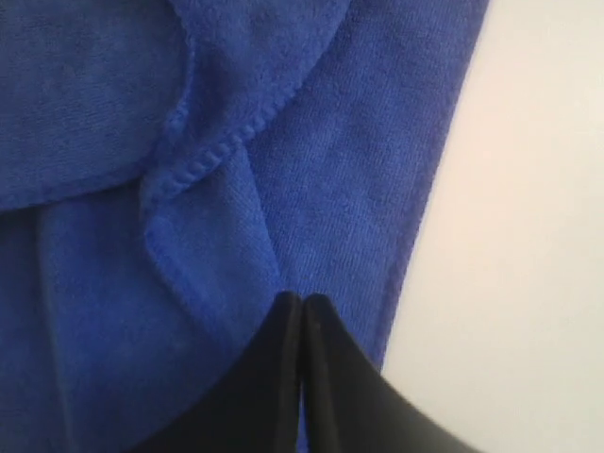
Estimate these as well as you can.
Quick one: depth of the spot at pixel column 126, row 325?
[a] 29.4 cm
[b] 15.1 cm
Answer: [b]
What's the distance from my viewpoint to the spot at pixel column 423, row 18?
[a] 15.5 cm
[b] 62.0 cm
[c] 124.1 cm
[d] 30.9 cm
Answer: [a]
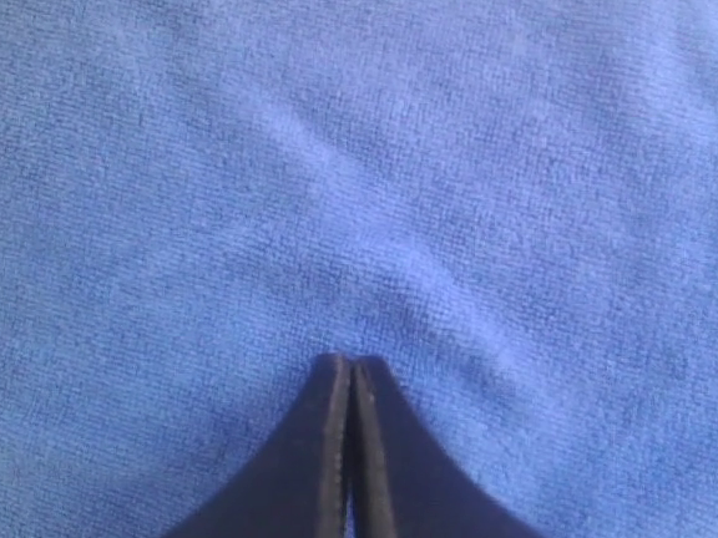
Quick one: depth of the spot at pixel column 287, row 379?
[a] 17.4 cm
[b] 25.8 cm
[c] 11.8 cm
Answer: [c]
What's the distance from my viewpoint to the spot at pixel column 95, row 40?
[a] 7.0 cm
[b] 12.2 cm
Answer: [b]
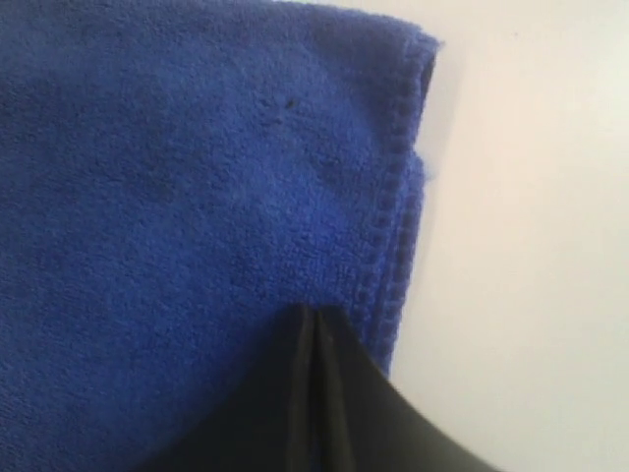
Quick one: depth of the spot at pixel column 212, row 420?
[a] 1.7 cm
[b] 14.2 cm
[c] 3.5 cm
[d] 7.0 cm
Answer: [d]
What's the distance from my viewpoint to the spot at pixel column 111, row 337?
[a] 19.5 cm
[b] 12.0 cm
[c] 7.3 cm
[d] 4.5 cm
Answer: [b]
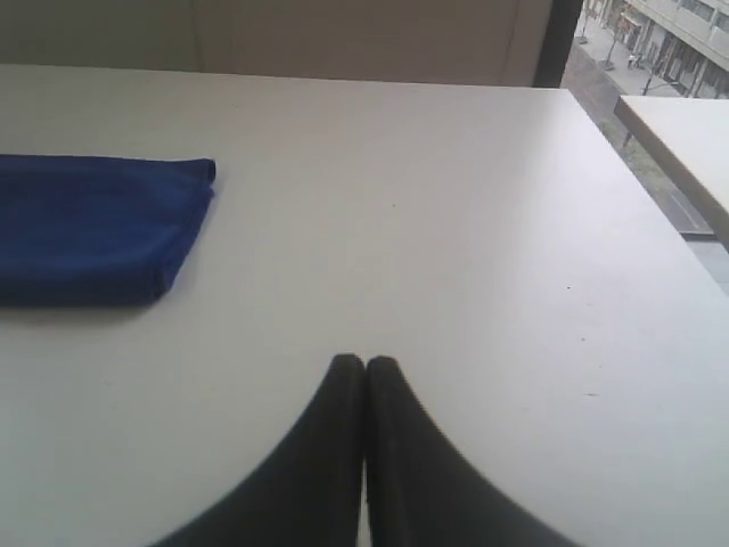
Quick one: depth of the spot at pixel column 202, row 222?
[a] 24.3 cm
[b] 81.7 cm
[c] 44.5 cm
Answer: [c]
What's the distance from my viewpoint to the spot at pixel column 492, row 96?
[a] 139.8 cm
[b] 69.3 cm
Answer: [b]
